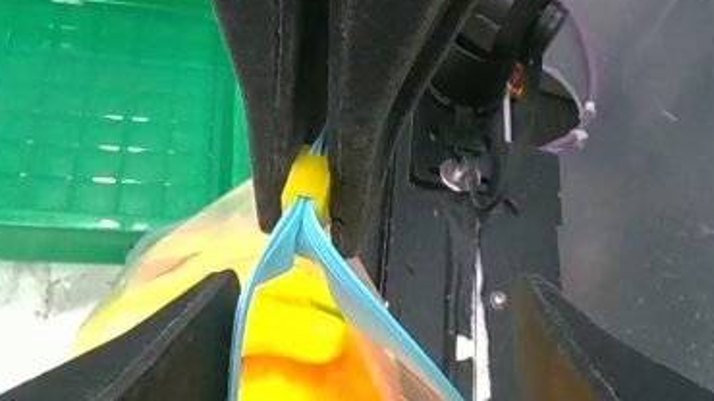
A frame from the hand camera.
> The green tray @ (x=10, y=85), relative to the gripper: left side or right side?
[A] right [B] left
[B]
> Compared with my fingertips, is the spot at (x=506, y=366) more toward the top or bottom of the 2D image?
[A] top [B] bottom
[B]
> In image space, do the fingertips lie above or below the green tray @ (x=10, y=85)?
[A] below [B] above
[A]
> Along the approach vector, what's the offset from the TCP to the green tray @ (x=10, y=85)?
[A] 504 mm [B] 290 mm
[B]
